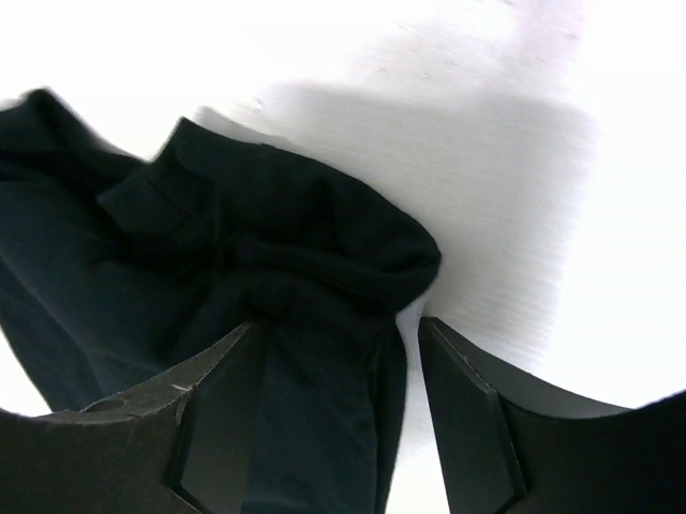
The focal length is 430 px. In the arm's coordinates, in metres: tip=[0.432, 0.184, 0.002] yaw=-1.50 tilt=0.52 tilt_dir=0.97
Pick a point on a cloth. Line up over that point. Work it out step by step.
Cloth: pixel (134, 261)
Going straight down, the gripper lands at: (358, 303)
Gap right in the picture ≈ -0.105 m
Gap up in the picture ≈ -0.002 m
Picture right, in the arm's axes = (cos(yaw), sin(yaw)) = (cos(-1.50), sin(-1.50)) = (0.071, -0.997)
Picture up, in the arm's axes = (-sin(yaw), cos(yaw)) = (0.997, 0.071)
Move = gap right × picture right + gap up × picture up = -0.105 × (0.071, -0.997) + (-0.002) × (0.997, 0.071) = (-0.009, 0.105) m
Goal = tip + move = (0.432, 0.184) + (-0.009, 0.105) = (0.423, 0.289) m
Distance to move = √((-0.009)² + 0.105²) = 0.105 m
Lined up before moving (within 0.02 m)? 0.105 ≥ 0.02, so no
